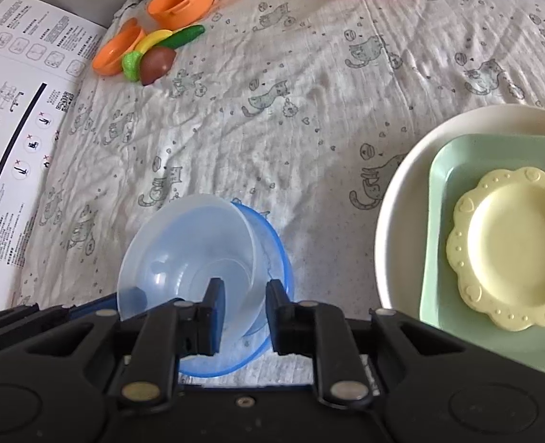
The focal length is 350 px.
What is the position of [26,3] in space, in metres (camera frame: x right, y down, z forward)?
(-0.511, -0.458, 0.506)

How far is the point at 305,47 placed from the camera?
309 millimetres

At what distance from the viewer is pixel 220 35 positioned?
0.371 m

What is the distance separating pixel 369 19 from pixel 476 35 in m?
0.106

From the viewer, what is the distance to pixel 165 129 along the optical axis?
0.330m

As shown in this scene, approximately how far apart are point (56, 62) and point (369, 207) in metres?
0.613

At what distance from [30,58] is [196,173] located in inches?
19.24

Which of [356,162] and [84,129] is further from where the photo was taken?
[84,129]

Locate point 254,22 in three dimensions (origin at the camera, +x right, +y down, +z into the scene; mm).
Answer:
(-17, -227, 360)

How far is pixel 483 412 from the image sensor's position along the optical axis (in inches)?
1.85

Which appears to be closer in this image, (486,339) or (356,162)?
(486,339)

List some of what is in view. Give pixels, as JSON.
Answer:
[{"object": "clear bowl", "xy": [182, 249]}, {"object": "blue bowl", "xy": [280, 254]}]

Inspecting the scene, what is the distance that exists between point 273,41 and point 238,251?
0.253 m

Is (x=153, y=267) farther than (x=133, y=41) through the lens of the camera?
No

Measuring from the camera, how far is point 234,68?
337 mm

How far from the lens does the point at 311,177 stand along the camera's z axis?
254mm

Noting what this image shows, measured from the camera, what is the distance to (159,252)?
182mm

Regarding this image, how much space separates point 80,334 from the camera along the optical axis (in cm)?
7.7
